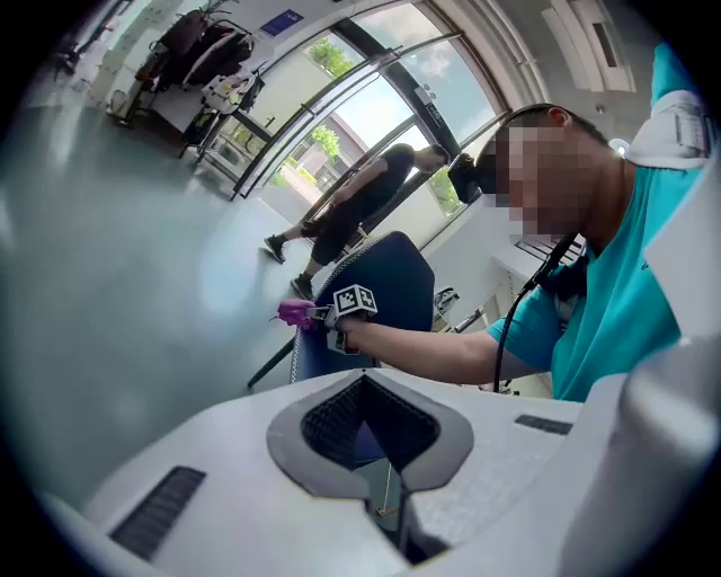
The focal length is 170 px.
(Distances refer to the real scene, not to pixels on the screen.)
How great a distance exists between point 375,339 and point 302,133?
244.9cm

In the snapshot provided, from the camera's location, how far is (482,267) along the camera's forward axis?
10.298 feet

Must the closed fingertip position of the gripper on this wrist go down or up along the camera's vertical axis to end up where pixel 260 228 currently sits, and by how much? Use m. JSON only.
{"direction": "up", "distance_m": 0.674}

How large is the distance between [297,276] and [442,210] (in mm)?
2628

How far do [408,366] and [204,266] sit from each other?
1132 millimetres

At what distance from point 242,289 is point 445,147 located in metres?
3.159

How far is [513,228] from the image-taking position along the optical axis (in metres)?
2.743

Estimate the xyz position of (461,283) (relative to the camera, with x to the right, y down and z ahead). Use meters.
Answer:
(2.050, -0.073, 3.244)

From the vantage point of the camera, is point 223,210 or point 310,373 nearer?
point 310,373

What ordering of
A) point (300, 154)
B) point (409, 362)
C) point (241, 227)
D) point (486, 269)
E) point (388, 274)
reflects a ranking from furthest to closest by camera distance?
point (486, 269) > point (300, 154) > point (241, 227) > point (388, 274) > point (409, 362)

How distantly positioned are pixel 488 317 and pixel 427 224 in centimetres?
408.4

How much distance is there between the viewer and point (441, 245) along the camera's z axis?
2676mm

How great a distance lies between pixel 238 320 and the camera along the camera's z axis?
2.500 feet

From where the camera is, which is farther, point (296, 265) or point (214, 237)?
point (296, 265)

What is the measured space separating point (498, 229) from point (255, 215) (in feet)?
13.120

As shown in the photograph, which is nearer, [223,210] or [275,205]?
[223,210]

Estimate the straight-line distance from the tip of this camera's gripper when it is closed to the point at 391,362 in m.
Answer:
0.287

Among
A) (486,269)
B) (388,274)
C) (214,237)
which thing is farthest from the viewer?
(486,269)

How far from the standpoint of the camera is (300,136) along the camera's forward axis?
5.331 feet

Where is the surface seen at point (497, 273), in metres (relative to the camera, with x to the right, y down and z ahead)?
(3.119, -0.316, 3.334)

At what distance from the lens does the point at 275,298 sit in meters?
1.131

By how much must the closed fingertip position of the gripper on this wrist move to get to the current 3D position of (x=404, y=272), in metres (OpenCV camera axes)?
(0.131, -0.102, 0.434)

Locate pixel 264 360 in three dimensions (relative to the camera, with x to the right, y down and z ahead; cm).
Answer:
(-47.9, 35.8, 73.0)

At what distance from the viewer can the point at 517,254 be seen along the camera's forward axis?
263.4 cm

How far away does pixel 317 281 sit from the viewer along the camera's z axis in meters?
1.812

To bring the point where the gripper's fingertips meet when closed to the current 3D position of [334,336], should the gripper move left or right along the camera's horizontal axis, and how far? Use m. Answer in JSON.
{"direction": "left", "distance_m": 0.078}

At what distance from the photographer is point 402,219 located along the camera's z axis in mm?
2617
